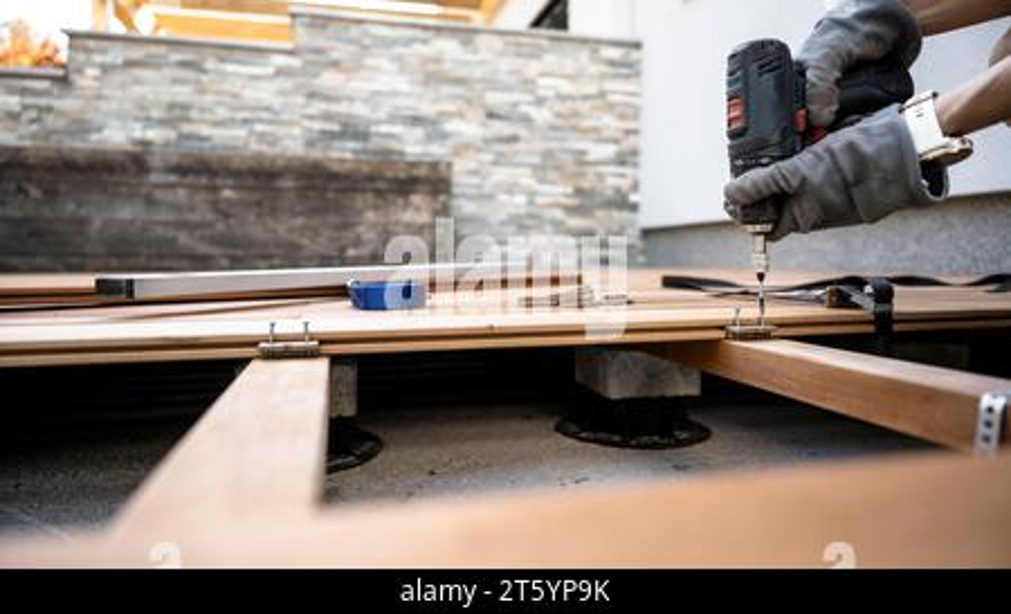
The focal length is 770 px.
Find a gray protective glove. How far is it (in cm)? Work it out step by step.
Pixel: (843, 178)
Opposite edges: (726, 201), (942, 169)
Apparent span = √((942 − 726)² + (201 − 169)²) = 218 px
Physical span ≈ 18.5 cm
Distance = focal length × physical span ÷ apparent span = 770 × 18.5 ÷ 218 = 65.3 cm
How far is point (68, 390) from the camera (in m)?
0.884
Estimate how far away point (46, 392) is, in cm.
87.6
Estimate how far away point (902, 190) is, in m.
0.634
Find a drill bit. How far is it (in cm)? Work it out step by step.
Pixel: (760, 273)
Opposite edges: (760, 232), (762, 324)
Apparent span = √((762 − 760)² + (324 − 232)²) = 92 px
Physical span ≈ 8.5 cm
Distance = focal length × physical span ÷ apparent span = 770 × 8.5 ÷ 92 = 71.1 cm
